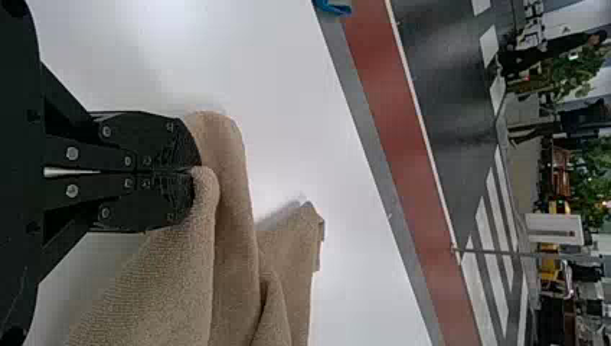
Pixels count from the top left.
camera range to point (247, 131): 37.8 cm
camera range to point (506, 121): 640.2 cm
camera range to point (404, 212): 251.2 cm
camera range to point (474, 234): 402.8 cm
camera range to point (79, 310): 24.3 cm
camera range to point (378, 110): 235.4 cm
